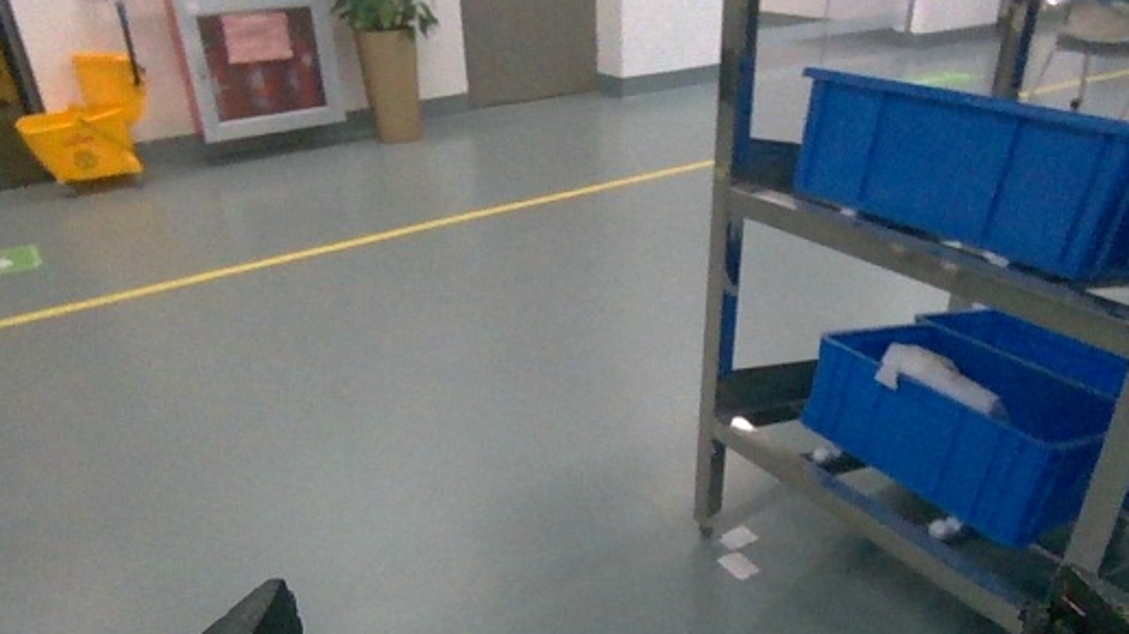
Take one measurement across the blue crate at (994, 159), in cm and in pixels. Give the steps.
Physical size ~ 16.7 cm
Edges: (979, 246), (1005, 100)
Size in pixels = sqrt((1005 - 979)**2 + (246 - 100)**2) = 148 px
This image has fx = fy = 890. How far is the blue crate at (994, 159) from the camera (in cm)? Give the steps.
Distance from the camera = focal length * physical size / size in pixels = 890 * 16.7 / 148 = 100.4 cm
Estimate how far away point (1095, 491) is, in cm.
97.5
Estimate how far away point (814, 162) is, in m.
1.259
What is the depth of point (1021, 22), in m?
1.523
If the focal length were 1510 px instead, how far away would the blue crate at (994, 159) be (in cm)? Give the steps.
Distance from the camera = focal length * physical size / size in pixels = 1510 * 16.7 / 148 = 170.4 cm
